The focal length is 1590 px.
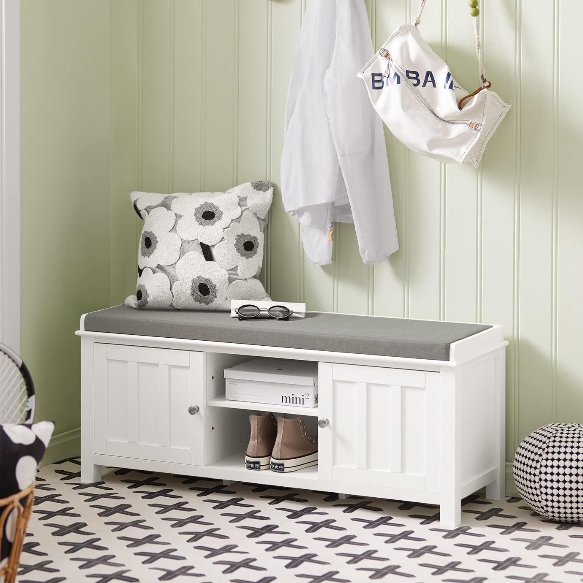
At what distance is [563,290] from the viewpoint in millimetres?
4953

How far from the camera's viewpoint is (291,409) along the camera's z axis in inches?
194

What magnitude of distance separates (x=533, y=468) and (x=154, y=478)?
4.76 feet

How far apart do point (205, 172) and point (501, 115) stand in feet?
4.59

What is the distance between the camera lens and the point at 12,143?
530 cm

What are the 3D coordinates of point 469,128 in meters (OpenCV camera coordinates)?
(0.53, -0.48, 4.69)

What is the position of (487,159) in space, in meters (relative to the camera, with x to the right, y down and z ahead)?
(0.63, -0.42, 5.09)

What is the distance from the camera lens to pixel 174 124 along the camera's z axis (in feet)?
19.4

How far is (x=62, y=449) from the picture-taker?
5.87 meters

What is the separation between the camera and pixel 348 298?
5498mm

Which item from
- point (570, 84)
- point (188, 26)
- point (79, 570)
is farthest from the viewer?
point (188, 26)

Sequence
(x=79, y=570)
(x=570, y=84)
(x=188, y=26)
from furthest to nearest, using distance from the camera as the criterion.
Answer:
(x=188, y=26)
(x=570, y=84)
(x=79, y=570)

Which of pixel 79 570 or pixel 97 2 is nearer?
pixel 79 570

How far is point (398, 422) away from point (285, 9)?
65.5 inches

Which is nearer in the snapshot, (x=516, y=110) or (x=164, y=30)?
(x=516, y=110)

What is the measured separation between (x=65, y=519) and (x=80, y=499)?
1.16 feet

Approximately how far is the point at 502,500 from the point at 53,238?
187 centimetres

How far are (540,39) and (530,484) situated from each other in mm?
1379

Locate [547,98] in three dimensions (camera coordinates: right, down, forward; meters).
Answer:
(0.79, -0.60, 4.92)

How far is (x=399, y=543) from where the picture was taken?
14.3ft

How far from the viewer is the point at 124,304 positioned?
570 centimetres

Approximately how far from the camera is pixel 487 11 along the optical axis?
5.02 metres
